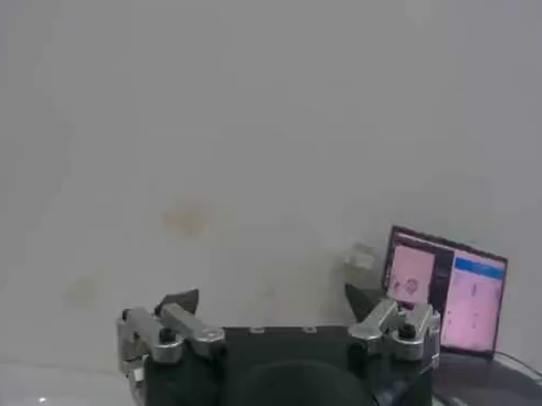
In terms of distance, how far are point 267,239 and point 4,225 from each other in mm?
490

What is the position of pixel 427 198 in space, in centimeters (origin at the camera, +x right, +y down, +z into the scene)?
(37.8, -1.2, 88.3)

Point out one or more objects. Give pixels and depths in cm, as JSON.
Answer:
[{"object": "lit screen", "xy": [448, 292], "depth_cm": 80.0}]

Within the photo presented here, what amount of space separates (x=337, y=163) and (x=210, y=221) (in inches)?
12.08

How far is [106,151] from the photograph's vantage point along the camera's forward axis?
0.66 meters

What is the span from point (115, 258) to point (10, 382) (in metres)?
0.25

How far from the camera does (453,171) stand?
0.90 m

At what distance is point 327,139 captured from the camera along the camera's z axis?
0.80m

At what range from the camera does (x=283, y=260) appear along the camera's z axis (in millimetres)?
774

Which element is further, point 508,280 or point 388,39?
point 508,280

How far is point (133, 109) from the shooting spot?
67.7cm

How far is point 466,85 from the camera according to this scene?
2.962ft

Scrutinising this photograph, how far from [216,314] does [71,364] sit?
0.28 m

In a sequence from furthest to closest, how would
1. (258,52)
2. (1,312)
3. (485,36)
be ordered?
(485,36), (258,52), (1,312)

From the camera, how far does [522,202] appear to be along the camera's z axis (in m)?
0.98

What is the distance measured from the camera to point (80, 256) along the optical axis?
65.3 centimetres

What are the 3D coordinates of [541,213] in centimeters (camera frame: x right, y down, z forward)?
(74.3, 2.9, 100.7)

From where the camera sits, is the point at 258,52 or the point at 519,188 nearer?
the point at 258,52
